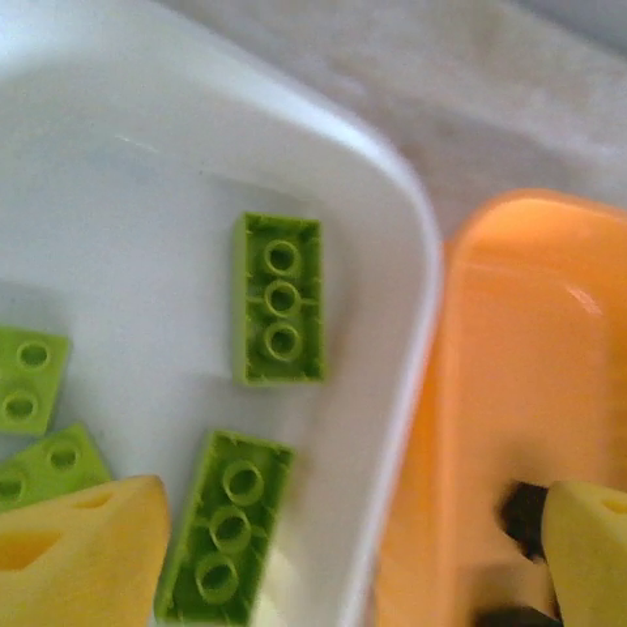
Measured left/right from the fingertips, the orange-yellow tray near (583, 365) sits 12 centimetres right.
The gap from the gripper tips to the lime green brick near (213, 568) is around 11 centimetres.
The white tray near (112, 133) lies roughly 16 centimetres from the fingertips.
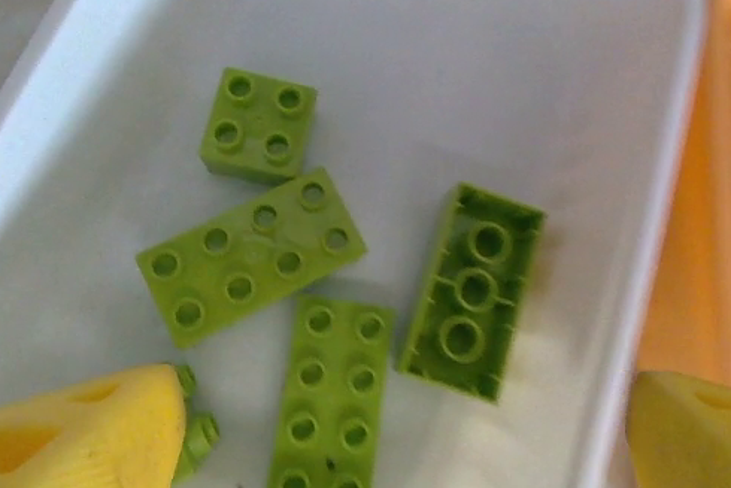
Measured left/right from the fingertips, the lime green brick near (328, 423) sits 2 centimetres left.
